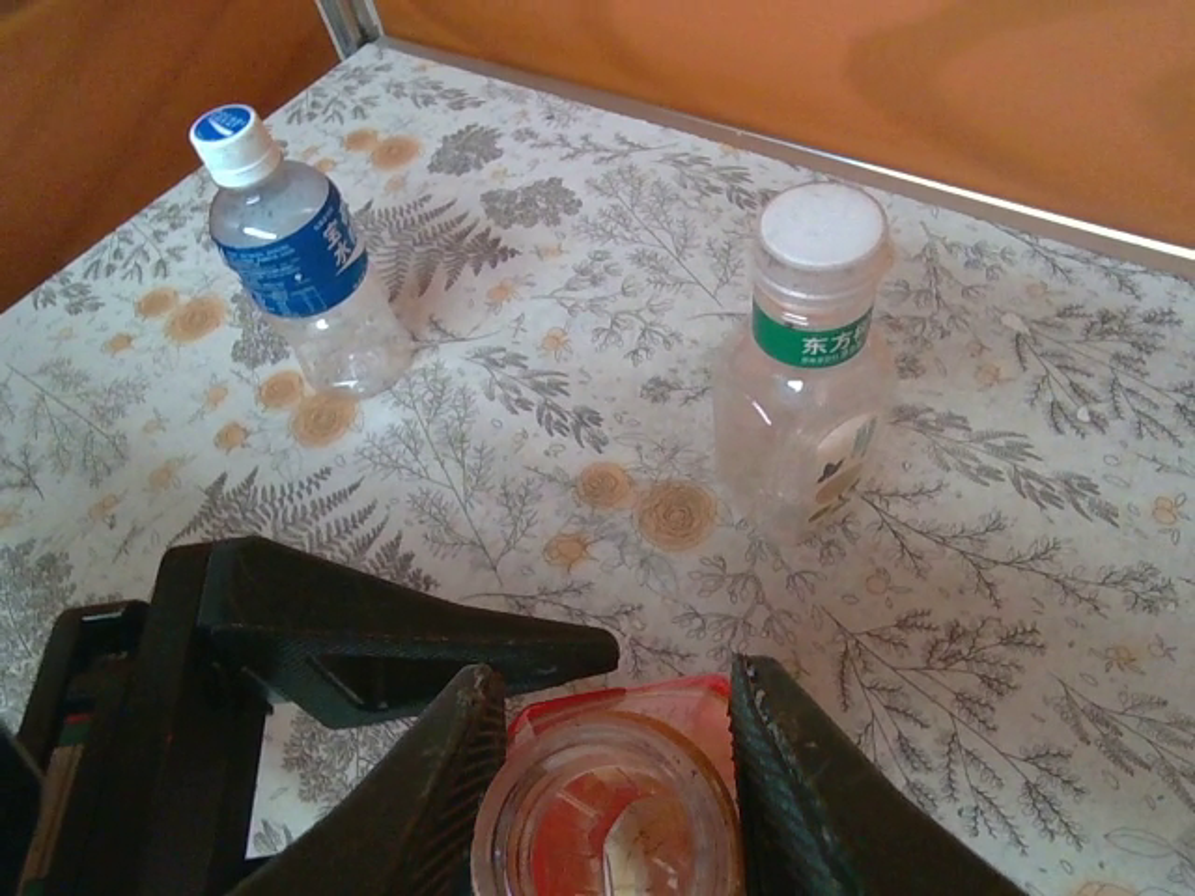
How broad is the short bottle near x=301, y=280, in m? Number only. 0.06
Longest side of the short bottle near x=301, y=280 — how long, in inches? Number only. 6
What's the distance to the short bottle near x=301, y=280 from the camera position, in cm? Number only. 35
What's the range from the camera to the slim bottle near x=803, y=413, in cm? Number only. 26
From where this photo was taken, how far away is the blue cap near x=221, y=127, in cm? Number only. 31
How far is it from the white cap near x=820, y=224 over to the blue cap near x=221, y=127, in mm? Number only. 254
